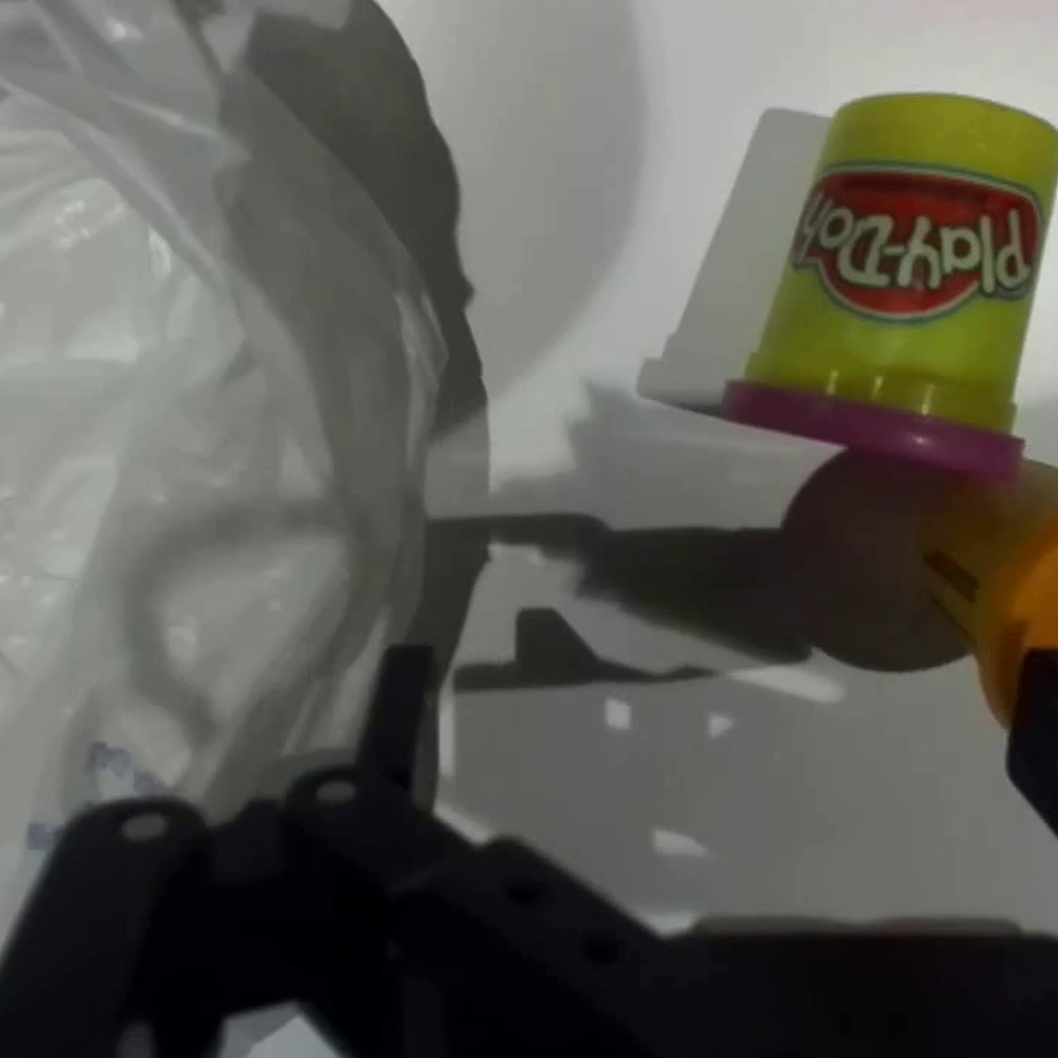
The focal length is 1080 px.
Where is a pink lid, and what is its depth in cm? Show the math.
Pixel: (819, 416)
Opposite edges: (725, 394), (1020, 461)
Size in the image = √((1020 - 725)² + (461 - 394)²) = 303 px
True size ≈ 4.6 cm
Depth = focal length · true size / size in the image = 1080 · 4.6 / 303 = 16.4 cm
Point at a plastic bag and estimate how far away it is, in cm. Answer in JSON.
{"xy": [9, 347], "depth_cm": 20.8}
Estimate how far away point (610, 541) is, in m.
0.226
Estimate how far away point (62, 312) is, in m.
0.206
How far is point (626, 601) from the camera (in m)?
0.230
